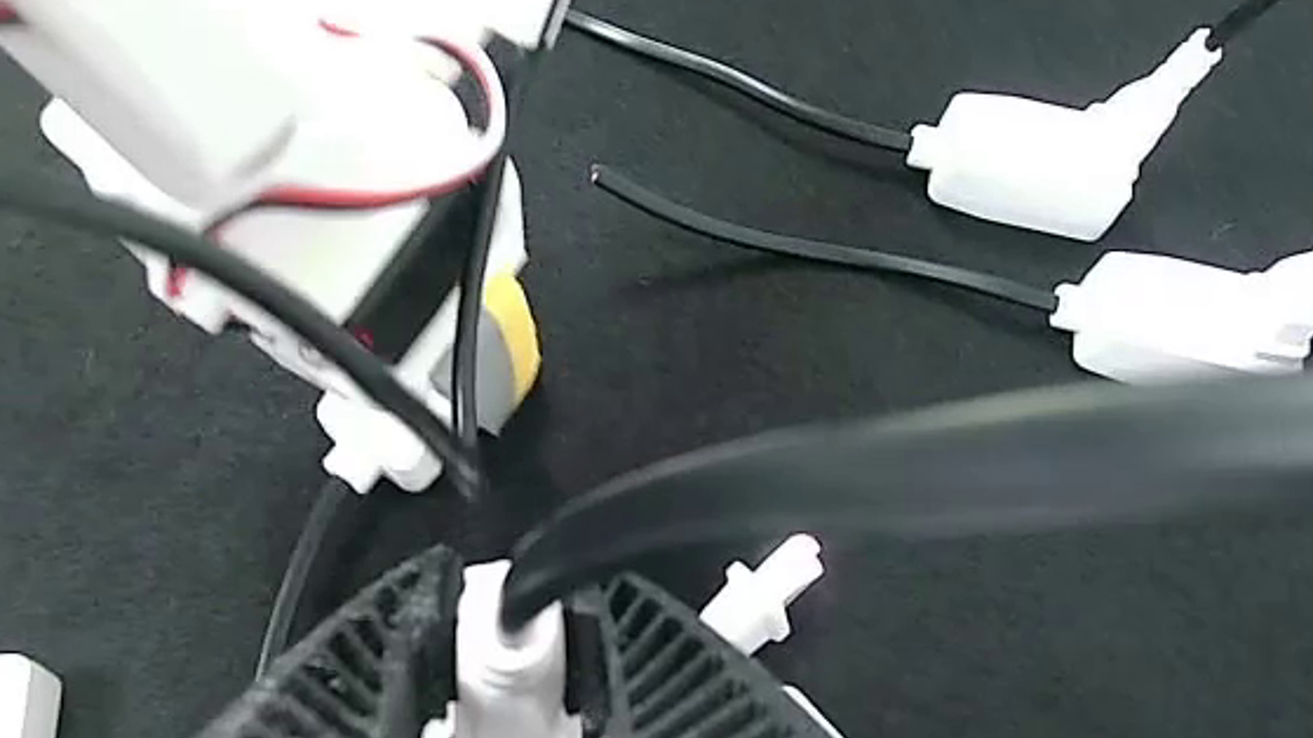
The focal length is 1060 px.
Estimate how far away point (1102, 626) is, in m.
0.243
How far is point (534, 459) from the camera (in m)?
0.258
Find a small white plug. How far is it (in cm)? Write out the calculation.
Position in the image: (748, 609)
Endpoints: (731, 566), (789, 602)
Span in pixels = √((789 - 731)² + (602 - 566)²) = 68 px
Real span ≈ 1.4 cm
Distance = focal length · real span / span in pixels = 1060 · 1.4 / 68 = 21.8 cm
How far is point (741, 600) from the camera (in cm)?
22.5
